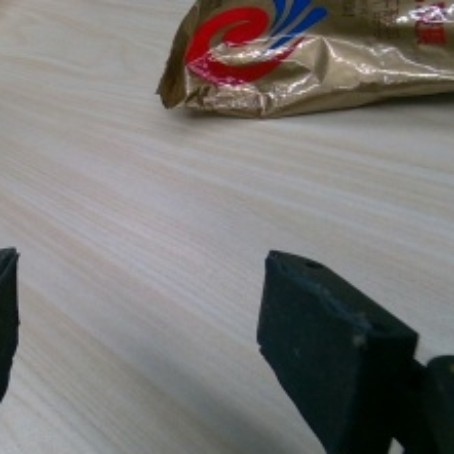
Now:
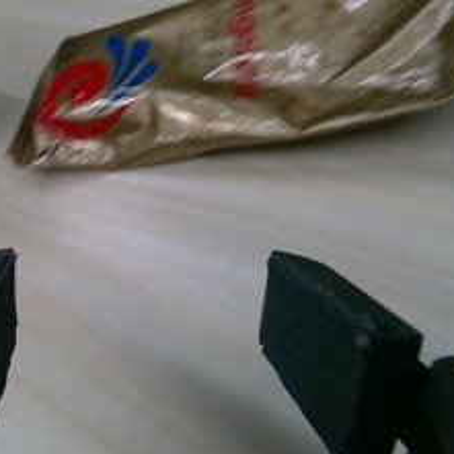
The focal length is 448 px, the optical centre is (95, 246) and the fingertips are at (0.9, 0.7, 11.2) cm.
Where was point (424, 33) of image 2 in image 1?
out of view
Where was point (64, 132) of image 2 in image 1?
[215, 77]
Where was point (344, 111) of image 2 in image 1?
out of view
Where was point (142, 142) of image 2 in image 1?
[305, 89]
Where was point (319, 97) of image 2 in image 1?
out of view
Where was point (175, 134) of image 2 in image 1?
[346, 80]
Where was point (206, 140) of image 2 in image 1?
[382, 87]
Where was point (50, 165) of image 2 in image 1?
[198, 109]
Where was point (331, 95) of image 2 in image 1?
out of view
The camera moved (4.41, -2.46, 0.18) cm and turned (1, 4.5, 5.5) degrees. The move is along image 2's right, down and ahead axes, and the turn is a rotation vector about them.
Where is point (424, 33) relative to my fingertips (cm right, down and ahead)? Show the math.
Match in image 1: out of view, so can't triangulate
Depth ≈ 14.6 cm
Right of the camera = (x - centre x) · depth / focal length = (424 - 95) · 14.6 / 448 = 10.7 cm
Down from the camera = (y - centre y) · depth / focal length = (33 - 246) · 14.6 / 448 = -6.9 cm
From the fingertips = (right, down, depth) - fingertips = (10.7, -6.9, 14.6) - (0.9, 0.7, 11.2) = (9.8, -7.6, 3.4) cm
Between the fingers? no
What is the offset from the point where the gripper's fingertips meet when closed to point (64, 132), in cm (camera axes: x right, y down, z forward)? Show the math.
Match in image 1: (215, 77)
Lens distortion: small
Corrected for the turn = (215, 77) rotated by (-1, -4.5, -5.5) degrees = (162, 80)
Parallax in x = 162 - 64 = 98 px
Pixels from centre = 162 - 95 = 67 px
Depth = (focal length · move right - pixels from centre · move ahead) / parallax = (448 · 4.41 - 67 · 0.18) / 98 = (1975.68 - 12.06) / 98 = 1963.62 / 98 = 20.0 cm
Right of the camera = (x - centre x) · depth / focal length = (64 - 95) · 20.0 / 448 = -1.4 cm
Down from the camera = (y - centre y) · depth / focal length = (132 - 246) · 20.0 / 448 = -5.1 cm
From the fingertips = (right, down, depth) - fingertips = (-1.4, -5.1, 20.0) - (0.9, 0.7, 11.2) = (-2.3, -5.8, 8.8) cm
Between the fingers? no
